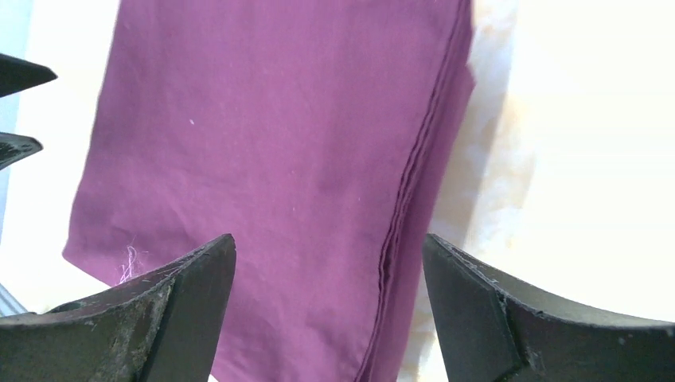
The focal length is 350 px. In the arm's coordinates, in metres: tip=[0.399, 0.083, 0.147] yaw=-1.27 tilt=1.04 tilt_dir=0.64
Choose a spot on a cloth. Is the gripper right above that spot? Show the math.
Cloth: pixel (263, 159)
Where the gripper would land: (372, 236)
Gap right in the picture ≈ -0.104 m
Gap up in the picture ≈ 0.056 m
Picture right, in the arm's axes = (cos(yaw), sin(yaw)) = (cos(-1.27), sin(-1.27)) = (0.296, -0.955)
Picture up, in the arm's axes = (-sin(yaw), cos(yaw)) = (0.955, 0.296)
Move = gap right * picture right + gap up * picture up = -0.104 * (0.296, -0.955) + 0.056 * (0.955, 0.296) = (0.023, 0.116) m
Target = tip + move = (0.399, 0.083) + (0.023, 0.116) = (0.422, 0.199) m
Length of the move = sqrt(0.023^2 + 0.116^2) = 0.118 m
Lined up (within 0.02 m)? 0.118 >= 0.02, so no
